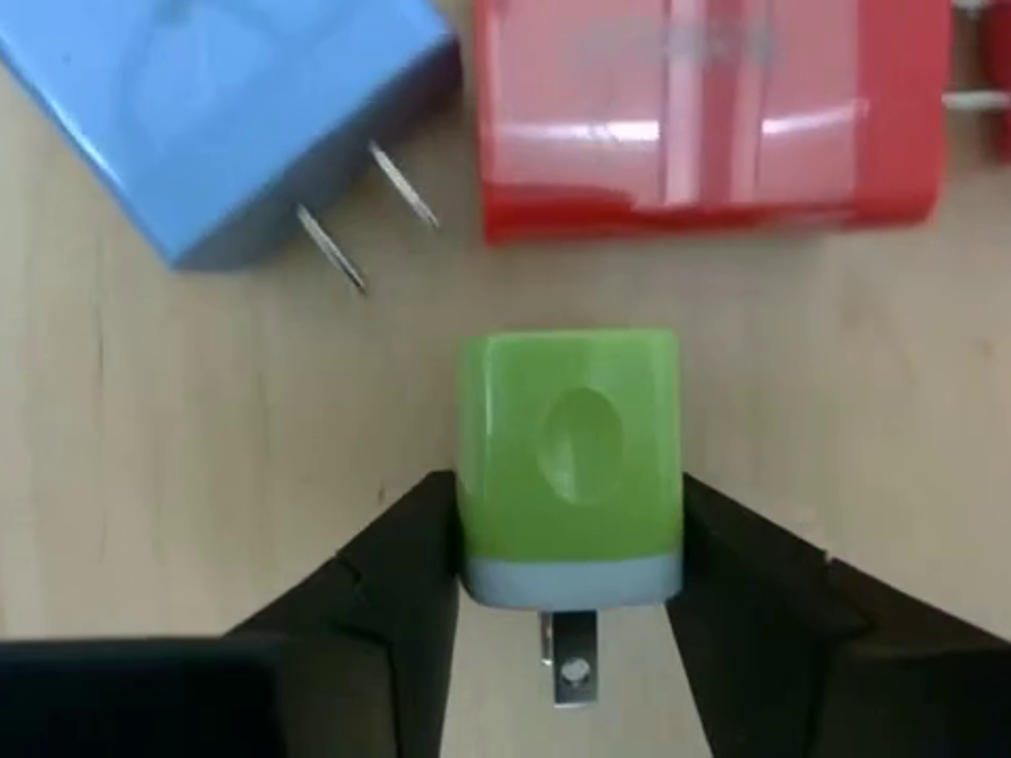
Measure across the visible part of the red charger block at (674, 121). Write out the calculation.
Actual span ≈ 5.5 cm
Endpoints: (479, 121), (942, 121)
Span in the image = 942 - 479 = 463 px
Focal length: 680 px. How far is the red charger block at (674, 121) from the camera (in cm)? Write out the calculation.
Depth = focal length × actual span / span in the image = 680 × 5.5 / 463 = 8.1 cm
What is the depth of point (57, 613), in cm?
11.8
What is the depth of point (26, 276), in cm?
11.0
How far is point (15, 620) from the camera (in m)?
0.118
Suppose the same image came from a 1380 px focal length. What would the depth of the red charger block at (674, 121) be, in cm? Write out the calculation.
Depth = focal length × actual span / span in the image = 1380 × 5.5 / 463 = 16.4 cm
